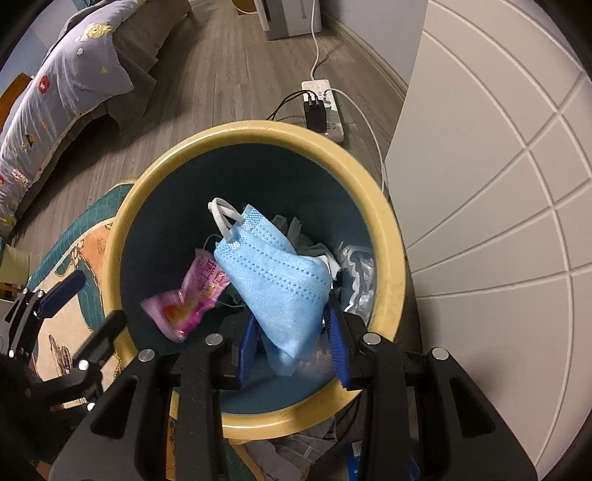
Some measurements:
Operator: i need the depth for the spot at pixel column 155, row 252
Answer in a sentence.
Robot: The spot at pixel column 155, row 252 is at a depth of 222 millimetres.
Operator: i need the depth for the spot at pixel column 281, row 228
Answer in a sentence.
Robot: The spot at pixel column 281, row 228 is at a depth of 322 millimetres.
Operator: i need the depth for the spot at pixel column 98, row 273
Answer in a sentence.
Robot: The spot at pixel column 98, row 273 is at a depth of 193 millimetres.
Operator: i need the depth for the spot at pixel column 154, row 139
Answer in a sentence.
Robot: The spot at pixel column 154, row 139 is at a depth of 575 millimetres.
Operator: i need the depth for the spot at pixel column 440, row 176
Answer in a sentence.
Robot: The spot at pixel column 440, row 176 is at a depth of 219 millimetres.
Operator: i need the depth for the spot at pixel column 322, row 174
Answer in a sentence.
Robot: The spot at pixel column 322, row 174 is at a depth of 179 millimetres.
